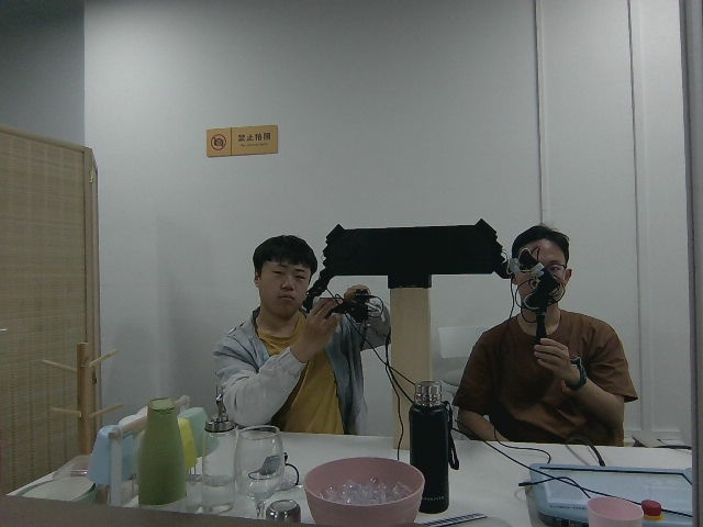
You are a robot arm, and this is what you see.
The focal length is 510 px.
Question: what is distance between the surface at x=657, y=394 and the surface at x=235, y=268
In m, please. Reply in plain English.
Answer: The real-world distance between the surface at x=657, y=394 and the surface at x=235, y=268 is approximately 2.14m.

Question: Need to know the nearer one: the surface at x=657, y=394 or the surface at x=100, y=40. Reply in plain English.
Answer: Of the surface at x=657, y=394 and the surface at x=100, y=40, the lower depth value goes to the surface at x=657, y=394.

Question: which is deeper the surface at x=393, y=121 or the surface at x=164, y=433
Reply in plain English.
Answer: Of the surface at x=393, y=121 and the surface at x=164, y=433, the more distant from the viewpoint is the surface at x=393, y=121.

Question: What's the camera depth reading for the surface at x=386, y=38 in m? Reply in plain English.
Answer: The surface at x=386, y=38 lies at roughly 2.61m from the camera.

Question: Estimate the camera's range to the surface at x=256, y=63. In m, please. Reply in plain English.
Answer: The depth of the surface at x=256, y=63 is 2.72m.

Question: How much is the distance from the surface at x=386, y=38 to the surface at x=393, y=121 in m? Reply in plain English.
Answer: The straight-line distance between the surface at x=386, y=38 and the surface at x=393, y=121 is 0.43m.

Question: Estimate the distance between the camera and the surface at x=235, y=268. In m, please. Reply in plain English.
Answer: Judging by eye, the surface at x=235, y=268 is 2.71m from the camera.

